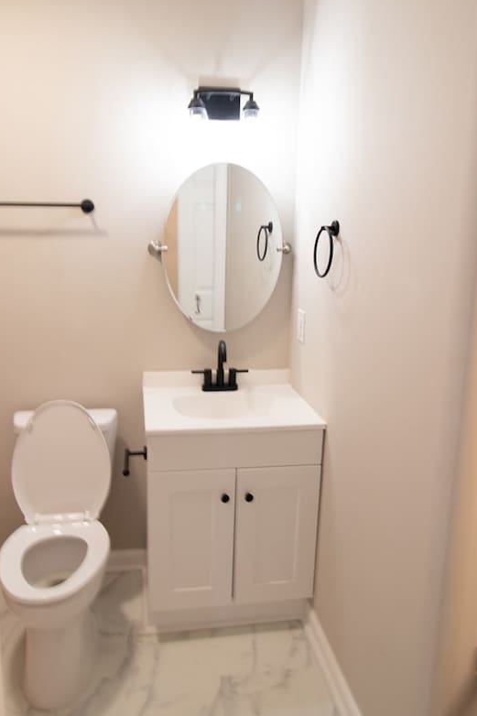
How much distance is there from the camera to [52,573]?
200 centimetres

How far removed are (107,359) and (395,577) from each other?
140 cm

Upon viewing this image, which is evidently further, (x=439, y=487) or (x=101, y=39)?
(x=101, y=39)

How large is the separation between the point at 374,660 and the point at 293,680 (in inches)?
19.3

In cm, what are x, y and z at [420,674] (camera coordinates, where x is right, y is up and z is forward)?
(42, -73, 126)

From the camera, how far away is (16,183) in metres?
2.05

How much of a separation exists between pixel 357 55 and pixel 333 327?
33.0 inches

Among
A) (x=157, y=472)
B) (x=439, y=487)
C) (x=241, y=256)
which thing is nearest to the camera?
(x=439, y=487)

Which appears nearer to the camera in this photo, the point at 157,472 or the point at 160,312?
the point at 157,472

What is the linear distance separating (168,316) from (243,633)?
51.6 inches

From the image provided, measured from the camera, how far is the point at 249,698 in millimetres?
1811

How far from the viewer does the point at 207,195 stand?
7.10ft

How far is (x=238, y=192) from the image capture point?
7.15 ft

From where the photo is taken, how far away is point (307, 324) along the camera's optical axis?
83.1 inches

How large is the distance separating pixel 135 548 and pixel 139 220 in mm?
1482

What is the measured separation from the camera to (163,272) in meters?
2.21

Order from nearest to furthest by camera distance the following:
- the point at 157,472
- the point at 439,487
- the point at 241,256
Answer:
the point at 439,487
the point at 157,472
the point at 241,256

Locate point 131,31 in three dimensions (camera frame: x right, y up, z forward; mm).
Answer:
(-413, 1258, 1979)

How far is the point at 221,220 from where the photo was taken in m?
2.20

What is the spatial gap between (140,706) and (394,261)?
5.32ft

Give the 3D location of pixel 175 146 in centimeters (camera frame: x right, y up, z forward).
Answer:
(-26, 86, 211)

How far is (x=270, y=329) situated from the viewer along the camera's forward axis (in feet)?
7.70

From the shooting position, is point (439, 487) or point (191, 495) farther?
point (191, 495)
